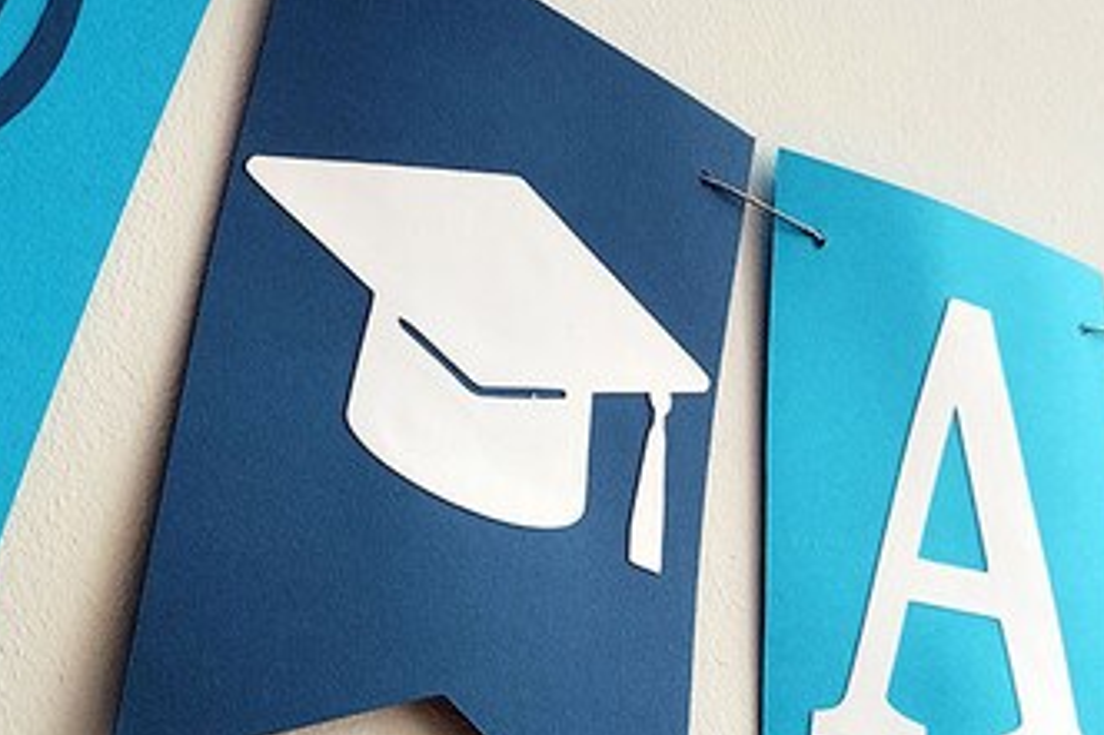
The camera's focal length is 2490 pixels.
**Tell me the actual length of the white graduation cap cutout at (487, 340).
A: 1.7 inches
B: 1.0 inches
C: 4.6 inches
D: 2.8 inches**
C: 4.6 inches

